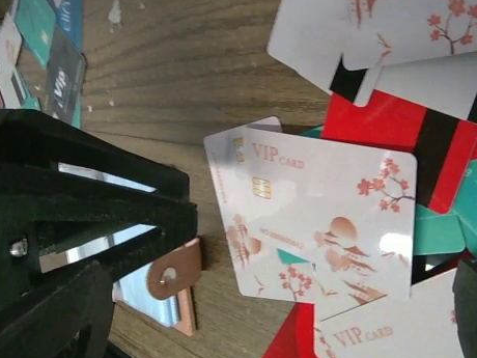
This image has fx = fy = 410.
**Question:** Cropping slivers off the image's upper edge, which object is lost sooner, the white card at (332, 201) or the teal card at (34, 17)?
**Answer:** the teal card

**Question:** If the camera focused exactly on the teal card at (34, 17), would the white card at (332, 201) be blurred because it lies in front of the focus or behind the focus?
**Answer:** in front of the focus

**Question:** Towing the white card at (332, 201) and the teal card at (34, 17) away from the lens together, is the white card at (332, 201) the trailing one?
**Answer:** yes

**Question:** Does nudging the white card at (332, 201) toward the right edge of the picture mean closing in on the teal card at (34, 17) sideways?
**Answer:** no

